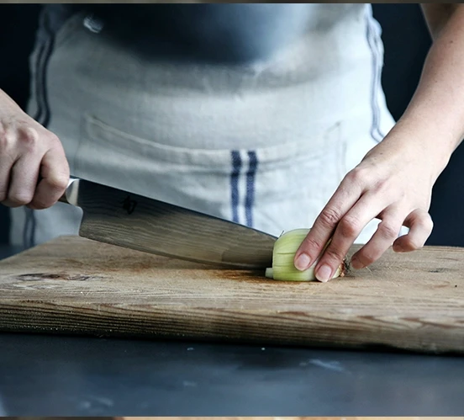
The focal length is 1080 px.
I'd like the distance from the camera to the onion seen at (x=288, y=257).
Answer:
roughly 915 millimetres
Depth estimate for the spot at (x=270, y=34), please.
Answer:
roughly 1118 millimetres
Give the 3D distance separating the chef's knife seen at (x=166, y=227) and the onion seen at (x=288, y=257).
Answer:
roughly 122 millimetres
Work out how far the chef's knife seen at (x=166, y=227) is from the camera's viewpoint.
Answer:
roughly 968 millimetres
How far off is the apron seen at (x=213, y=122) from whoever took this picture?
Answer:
roughly 1122 millimetres
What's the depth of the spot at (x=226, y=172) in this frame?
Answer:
roughly 1123 millimetres
